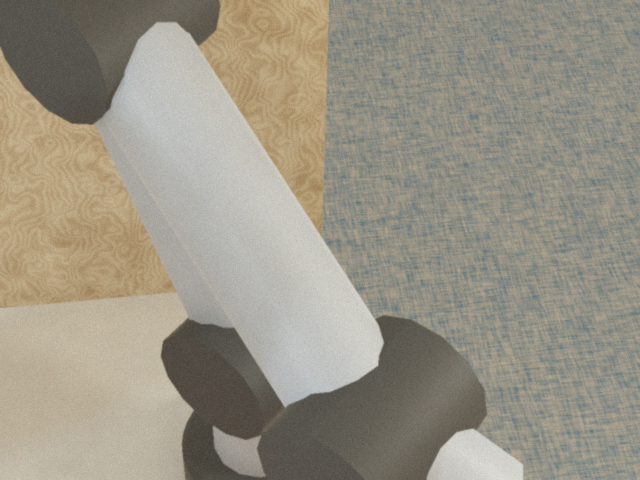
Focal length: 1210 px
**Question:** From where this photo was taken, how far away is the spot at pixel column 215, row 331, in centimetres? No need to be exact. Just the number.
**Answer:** 69

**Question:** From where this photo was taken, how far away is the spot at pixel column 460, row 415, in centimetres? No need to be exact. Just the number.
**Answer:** 58

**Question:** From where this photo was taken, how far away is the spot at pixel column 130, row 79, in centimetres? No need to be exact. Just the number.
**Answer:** 59

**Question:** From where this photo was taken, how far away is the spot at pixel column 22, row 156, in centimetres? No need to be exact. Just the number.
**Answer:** 82

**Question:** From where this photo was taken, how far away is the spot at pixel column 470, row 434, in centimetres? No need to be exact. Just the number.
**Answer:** 59

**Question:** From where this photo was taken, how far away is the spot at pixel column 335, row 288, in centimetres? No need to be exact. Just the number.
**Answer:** 59

